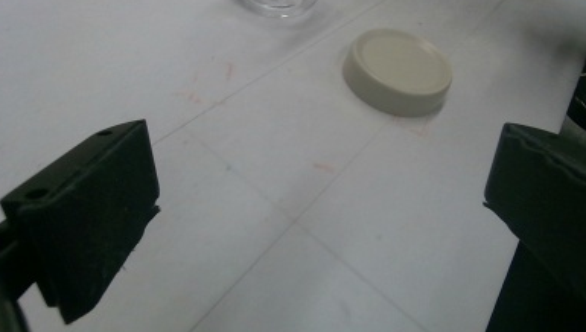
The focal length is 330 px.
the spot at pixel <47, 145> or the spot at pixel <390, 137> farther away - the spot at pixel <390, 137>
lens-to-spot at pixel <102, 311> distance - 14.2 centimetres
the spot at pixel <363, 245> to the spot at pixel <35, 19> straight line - 27.9 centimetres
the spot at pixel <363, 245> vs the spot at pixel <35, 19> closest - the spot at pixel <363, 245>
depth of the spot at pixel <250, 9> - 29.3 centimetres
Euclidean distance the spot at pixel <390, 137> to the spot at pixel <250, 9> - 17.2 centimetres
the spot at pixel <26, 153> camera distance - 17.9 centimetres
